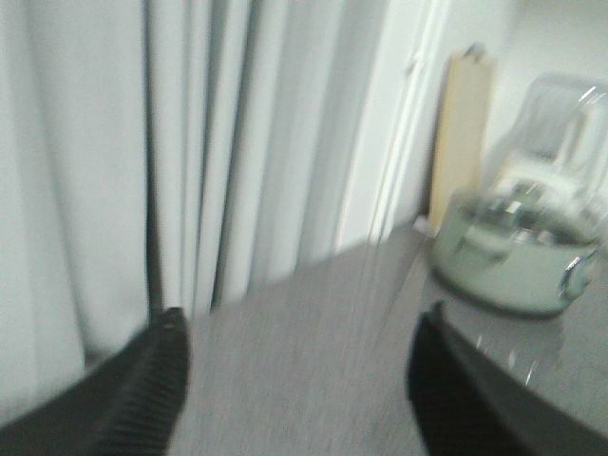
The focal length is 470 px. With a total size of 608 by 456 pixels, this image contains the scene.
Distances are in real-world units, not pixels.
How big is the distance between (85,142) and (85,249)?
0.112 meters

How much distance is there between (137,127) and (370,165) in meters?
0.495

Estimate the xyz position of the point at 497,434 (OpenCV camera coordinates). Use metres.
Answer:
(0.029, 0.034, 0.071)

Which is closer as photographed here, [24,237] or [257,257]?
[24,237]

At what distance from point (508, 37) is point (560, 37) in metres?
0.128

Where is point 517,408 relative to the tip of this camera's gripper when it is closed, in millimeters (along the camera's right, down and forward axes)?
(33, -2, -43)

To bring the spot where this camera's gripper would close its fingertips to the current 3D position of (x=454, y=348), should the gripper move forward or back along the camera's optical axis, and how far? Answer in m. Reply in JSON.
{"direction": "back", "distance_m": 0.023}

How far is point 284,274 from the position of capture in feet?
2.522

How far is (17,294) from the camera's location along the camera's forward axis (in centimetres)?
42.9

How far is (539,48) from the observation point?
123.2 cm

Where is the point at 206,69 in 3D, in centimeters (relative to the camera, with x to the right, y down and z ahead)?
(-10.8, -15.4, 51.9)

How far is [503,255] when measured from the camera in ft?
2.362

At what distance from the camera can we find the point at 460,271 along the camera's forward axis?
77.3cm

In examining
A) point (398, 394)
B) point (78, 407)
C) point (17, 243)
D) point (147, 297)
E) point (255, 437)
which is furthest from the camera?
point (147, 297)

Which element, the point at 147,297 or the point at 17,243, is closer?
the point at 17,243

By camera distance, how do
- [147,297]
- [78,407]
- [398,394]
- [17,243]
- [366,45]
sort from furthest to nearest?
1. [366,45]
2. [147,297]
3. [398,394]
4. [17,243]
5. [78,407]

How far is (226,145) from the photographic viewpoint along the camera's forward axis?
581 mm

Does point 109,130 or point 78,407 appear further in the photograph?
point 109,130

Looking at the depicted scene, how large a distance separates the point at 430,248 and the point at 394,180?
6.16 inches

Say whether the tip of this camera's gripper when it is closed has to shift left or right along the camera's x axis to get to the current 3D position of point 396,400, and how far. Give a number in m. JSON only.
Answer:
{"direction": "right", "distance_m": 0.104}

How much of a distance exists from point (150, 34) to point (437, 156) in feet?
2.361

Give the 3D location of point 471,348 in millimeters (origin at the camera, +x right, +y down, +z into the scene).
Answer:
(34, 28, 95)

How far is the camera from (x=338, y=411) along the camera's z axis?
49.8 cm

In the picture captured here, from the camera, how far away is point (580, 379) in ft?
2.071

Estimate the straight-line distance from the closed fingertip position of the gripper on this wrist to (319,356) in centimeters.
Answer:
48.5

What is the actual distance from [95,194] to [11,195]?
0.300 feet

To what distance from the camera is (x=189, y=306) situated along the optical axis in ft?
2.042
